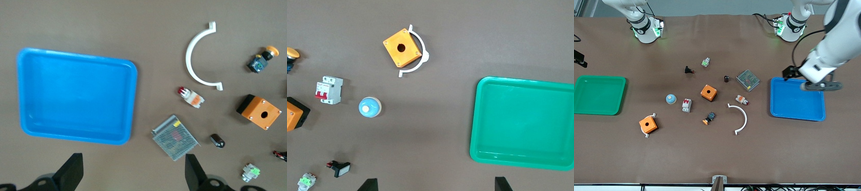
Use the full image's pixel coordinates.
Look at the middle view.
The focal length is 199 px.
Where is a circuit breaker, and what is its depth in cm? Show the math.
Position in the image: (328, 89)
Opposite edges: (327, 103), (330, 76)
Apparent size = √((330 − 327)² + (103 − 76)²) = 27 px
Actual size ≈ 7.9 cm
Depth = focal length × actual size ÷ apparent size = 199 × 7.9 ÷ 27 = 58.2 cm
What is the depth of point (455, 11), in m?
0.564
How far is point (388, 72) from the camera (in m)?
0.600
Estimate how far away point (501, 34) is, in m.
0.571
